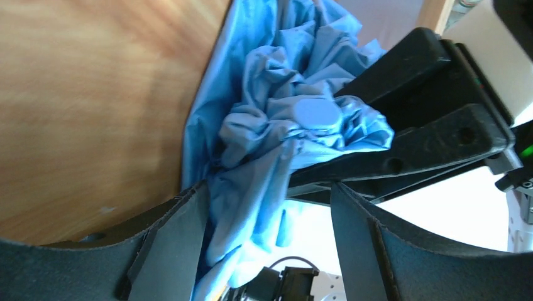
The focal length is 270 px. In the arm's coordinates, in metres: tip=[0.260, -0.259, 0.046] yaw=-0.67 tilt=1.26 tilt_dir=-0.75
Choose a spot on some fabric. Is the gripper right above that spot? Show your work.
Fabric: pixel (271, 125)
Where the gripper would land: (268, 184)
Gap right in the image ≈ 0.005 m
Gap up in the image ≈ 0.044 m
Image right, in the arm's axes = (cos(yaw), sin(yaw)) = (cos(-0.67), sin(-0.67)) = (0.784, -0.621)
Image up, in the arm's axes = (-sin(yaw), cos(yaw)) = (0.621, 0.784)
Move = gap right × image right + gap up × image up = 0.005 × (0.784, -0.621) + 0.044 × (0.621, 0.784) = (0.031, 0.031) m
New position = tip + move = (0.260, -0.259) + (0.031, 0.031) = (0.291, -0.228) m
Distance to move = √(0.031² + 0.031²) = 0.044 m
Lined up (within 0.02 m)? 0.044 ≥ 0.02, so no
